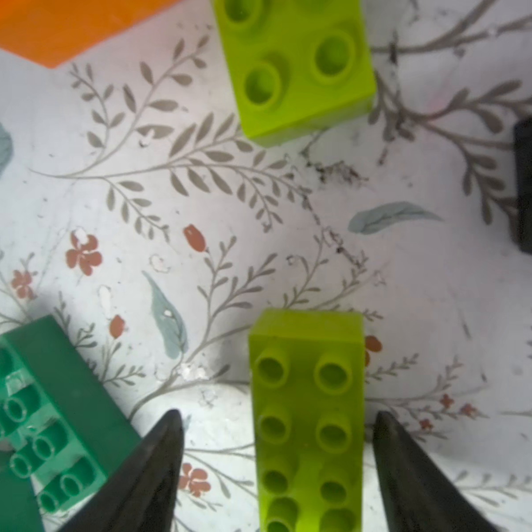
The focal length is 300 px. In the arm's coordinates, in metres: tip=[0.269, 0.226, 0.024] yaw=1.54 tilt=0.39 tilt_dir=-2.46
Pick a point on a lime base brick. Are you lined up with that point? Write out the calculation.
Lime base brick: at (307, 348)
Going straight down, the gripper lands at: (280, 430)
Offset right in the image: about 0.010 m
Offset up in the image: about 0.031 m
Image right, in the arm's axes = (cos(yaw), sin(yaw)) = (cos(1.54), sin(1.54)) = (0.031, 1.000)
Image up, in the arm's axes = (-sin(yaw), cos(yaw)) = (-1.000, 0.031)
Move = offset right * image right + offset up * image up = 0.010 * (0.031, 1.000) + 0.031 * (-1.000, 0.031) = (-0.031, 0.011) m
New position = tip + move = (0.269, 0.226) + (-0.031, 0.011) = (0.238, 0.237) m
Length of the move = sqrt((-0.031)^2 + 0.011^2) = 0.033 m
Lined up (within 0.02 m)? 0.033 >= 0.02, so no
